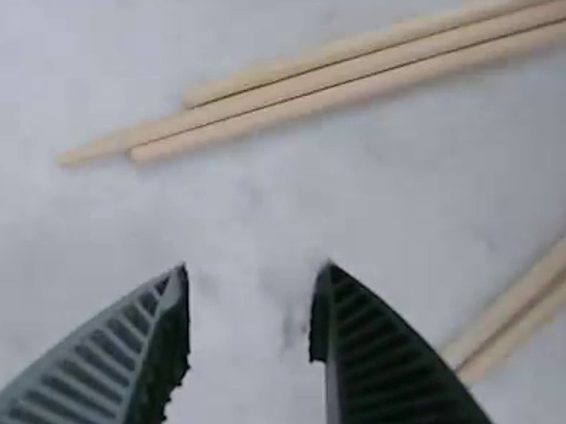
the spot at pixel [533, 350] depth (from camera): 20.3 cm
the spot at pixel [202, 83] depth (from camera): 19.4 cm
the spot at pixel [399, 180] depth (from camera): 19.6 cm
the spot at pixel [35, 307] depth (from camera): 21.6 cm
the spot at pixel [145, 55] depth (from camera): 19.3 cm
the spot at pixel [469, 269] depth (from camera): 20.0 cm
